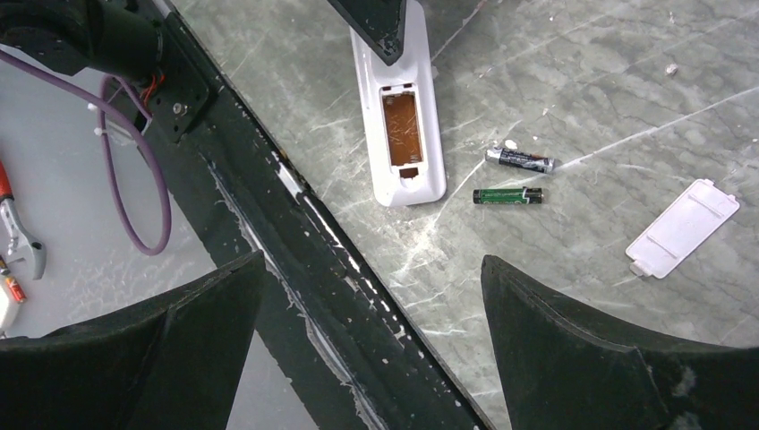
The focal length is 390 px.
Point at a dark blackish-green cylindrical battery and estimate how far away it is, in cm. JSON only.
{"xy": [520, 196], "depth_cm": 24.4}
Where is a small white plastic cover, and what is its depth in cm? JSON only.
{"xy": [704, 206], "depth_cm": 20.9}
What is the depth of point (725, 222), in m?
0.21
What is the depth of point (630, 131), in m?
0.23
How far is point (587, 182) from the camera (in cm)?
23.5
